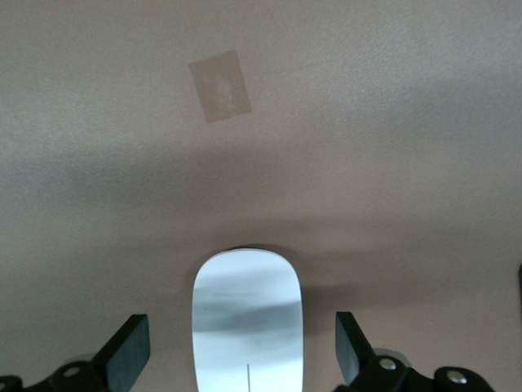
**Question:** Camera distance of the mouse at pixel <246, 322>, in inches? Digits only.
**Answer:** 6.6

